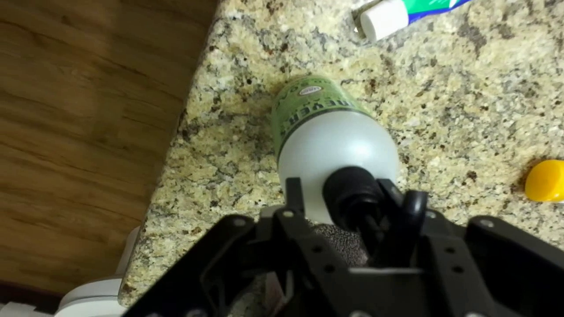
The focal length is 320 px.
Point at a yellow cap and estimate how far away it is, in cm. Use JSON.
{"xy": [545, 178], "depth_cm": 30.6}
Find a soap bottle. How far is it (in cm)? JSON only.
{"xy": [329, 137], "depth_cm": 17.5}
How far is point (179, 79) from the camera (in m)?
1.142
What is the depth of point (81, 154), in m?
1.255
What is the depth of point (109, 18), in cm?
104.2
